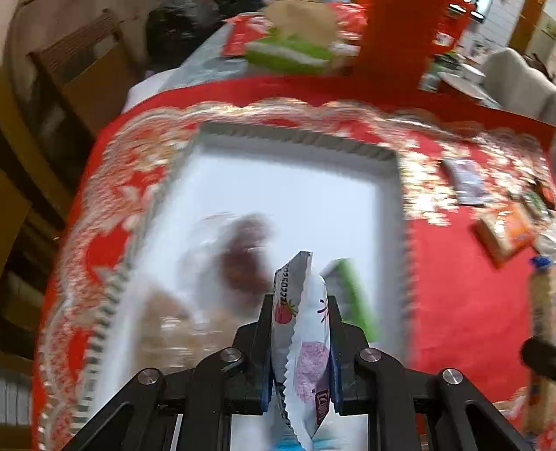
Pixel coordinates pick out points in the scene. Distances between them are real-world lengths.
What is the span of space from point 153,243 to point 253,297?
108 millimetres

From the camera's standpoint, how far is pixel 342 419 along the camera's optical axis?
0.157 m

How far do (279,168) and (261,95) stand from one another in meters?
0.148

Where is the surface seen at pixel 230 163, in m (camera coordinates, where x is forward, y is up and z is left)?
(0.297, 0.069, 0.053)

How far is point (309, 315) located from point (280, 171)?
228mm

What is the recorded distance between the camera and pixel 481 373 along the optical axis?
170 mm

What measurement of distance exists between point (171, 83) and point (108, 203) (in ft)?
0.985

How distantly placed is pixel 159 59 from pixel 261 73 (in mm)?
585

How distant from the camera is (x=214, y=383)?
63mm

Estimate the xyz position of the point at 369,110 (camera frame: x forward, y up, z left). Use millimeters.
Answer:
(368, 176, -134)

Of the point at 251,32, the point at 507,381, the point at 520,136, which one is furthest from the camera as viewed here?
the point at 251,32

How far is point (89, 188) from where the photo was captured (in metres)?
0.282

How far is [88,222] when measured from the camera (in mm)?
251

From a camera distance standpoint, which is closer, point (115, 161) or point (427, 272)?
point (427, 272)

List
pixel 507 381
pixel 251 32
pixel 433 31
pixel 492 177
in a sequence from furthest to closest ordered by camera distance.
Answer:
pixel 251 32 > pixel 492 177 > pixel 433 31 > pixel 507 381

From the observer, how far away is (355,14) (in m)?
0.440

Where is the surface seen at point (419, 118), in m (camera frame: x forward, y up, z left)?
(0.367, 0.176, -0.221)

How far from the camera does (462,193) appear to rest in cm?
28.3

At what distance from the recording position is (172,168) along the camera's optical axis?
24.7cm

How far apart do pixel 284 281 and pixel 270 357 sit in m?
0.026

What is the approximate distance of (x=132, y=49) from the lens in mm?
686

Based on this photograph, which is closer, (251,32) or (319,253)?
(319,253)
